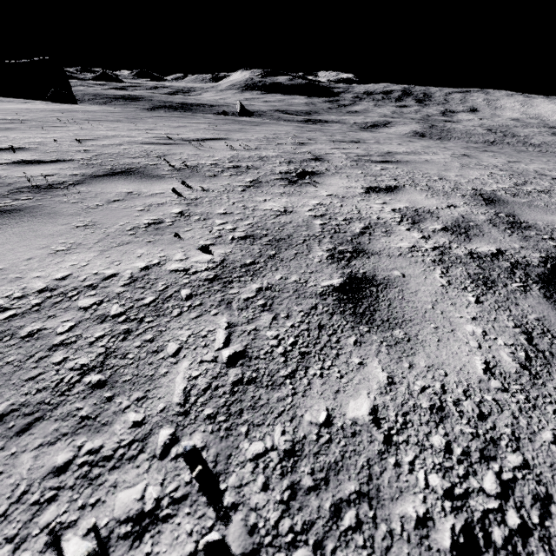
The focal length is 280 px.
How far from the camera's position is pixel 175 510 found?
0.61 metres

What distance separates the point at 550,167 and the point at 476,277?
723 centimetres

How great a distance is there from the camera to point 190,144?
5383 mm

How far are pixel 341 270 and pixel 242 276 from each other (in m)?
0.53

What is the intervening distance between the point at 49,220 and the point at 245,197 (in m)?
1.49

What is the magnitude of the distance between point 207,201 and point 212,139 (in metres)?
4.89

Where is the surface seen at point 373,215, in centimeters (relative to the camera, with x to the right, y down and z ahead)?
(81, -54, 237)

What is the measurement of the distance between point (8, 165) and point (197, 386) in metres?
3.90

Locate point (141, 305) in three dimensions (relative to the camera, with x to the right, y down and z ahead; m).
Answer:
(-0.58, 0.12, 1.17)

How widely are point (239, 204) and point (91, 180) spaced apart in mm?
1659

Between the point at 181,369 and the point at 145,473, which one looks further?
the point at 181,369

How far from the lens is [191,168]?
355cm

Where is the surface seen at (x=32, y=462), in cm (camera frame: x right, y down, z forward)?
(-59, 45, 67)

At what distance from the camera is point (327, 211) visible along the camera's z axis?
2385mm

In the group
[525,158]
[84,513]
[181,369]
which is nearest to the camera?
[84,513]

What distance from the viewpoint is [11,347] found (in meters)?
0.96

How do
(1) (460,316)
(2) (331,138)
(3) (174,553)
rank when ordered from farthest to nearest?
1. (2) (331,138)
2. (1) (460,316)
3. (3) (174,553)

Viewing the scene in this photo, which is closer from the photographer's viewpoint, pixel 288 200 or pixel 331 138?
pixel 288 200

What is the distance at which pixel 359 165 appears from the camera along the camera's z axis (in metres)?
4.54

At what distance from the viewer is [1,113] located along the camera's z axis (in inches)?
384

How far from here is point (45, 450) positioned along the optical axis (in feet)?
2.28

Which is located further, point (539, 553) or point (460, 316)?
point (460, 316)

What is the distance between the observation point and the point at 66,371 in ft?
2.91
